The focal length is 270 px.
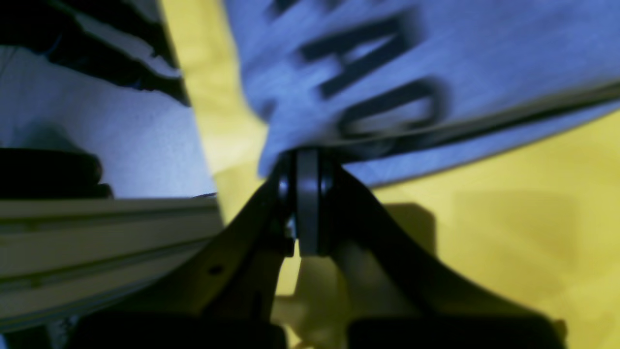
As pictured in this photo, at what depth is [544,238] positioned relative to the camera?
0.373ft

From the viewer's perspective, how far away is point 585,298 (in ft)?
0.351

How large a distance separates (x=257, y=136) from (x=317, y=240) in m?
0.096

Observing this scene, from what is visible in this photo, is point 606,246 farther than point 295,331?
No

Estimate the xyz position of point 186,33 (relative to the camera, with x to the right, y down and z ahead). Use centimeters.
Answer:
(-9.4, -10.7, 20.0)

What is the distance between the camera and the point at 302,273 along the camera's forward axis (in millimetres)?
152

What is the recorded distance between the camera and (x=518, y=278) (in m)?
0.116

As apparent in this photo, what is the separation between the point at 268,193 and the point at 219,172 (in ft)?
0.335

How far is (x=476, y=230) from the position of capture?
0.404 ft

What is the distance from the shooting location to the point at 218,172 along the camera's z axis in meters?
0.179

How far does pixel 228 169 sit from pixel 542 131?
0.546ft

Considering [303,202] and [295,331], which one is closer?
[303,202]

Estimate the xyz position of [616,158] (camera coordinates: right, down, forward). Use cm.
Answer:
(12.5, -0.7, 10.6)

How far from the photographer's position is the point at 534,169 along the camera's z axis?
0.382 ft

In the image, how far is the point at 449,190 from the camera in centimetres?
12.7

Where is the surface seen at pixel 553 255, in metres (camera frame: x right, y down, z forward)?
(0.104, 0.034, 0.112)

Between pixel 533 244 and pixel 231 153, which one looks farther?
pixel 231 153

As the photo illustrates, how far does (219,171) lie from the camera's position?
0.179 metres

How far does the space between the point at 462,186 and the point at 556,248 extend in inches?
1.73
